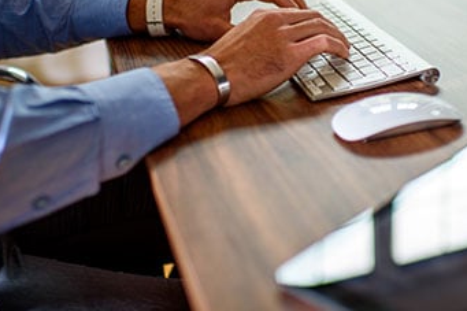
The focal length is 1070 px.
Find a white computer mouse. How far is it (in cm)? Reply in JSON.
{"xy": [392, 115], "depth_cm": 101.1}
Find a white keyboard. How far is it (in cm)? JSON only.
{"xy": [362, 59], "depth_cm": 113.4}
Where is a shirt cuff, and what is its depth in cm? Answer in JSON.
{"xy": [132, 118], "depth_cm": 100.7}
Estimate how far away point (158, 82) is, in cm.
104.5
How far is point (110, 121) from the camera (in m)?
0.999
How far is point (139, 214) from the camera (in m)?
1.333
